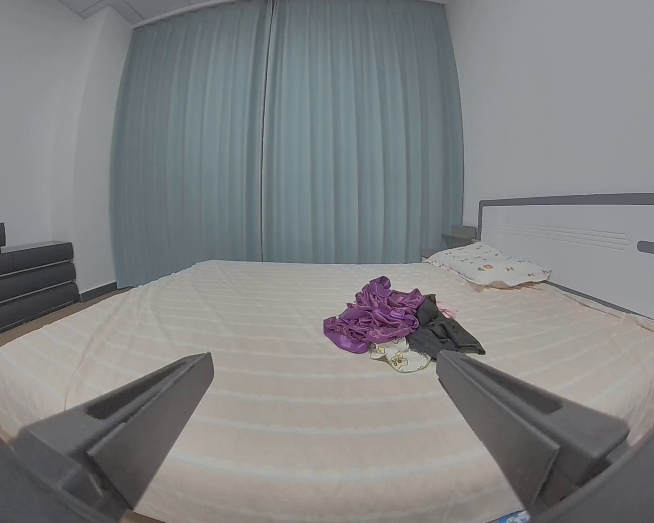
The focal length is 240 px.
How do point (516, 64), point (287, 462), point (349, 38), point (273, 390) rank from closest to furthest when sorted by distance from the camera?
point (287, 462) < point (273, 390) < point (516, 64) < point (349, 38)

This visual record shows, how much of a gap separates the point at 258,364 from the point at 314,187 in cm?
158.3

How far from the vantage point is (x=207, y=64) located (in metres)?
1.641

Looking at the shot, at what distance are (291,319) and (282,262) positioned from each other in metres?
1.255

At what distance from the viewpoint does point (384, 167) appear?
185.3cm

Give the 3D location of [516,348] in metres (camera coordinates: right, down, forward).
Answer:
(0.508, 0.246, 0.548)

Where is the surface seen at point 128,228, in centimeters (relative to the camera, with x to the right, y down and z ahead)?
(-193.5, -28.4, 195.1)

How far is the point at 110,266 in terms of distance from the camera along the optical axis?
198.5 cm

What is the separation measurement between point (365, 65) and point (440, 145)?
0.944 meters

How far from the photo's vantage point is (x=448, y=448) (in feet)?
1.002

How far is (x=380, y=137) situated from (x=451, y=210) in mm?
864

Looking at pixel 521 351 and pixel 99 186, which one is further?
pixel 99 186

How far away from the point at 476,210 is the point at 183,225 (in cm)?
244.6

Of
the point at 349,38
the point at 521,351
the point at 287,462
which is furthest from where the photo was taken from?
the point at 349,38

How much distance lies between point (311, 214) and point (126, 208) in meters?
1.818

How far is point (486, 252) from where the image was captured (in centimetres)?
137.0

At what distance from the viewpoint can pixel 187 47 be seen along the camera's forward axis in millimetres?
1592

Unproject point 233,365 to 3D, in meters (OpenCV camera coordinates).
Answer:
(-0.210, 0.241, 0.520)

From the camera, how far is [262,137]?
179.4 centimetres

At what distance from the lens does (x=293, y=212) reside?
75.77 inches

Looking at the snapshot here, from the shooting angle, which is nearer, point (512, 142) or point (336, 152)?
point (512, 142)

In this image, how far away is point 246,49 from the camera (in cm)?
162.1

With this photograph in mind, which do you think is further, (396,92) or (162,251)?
(162,251)
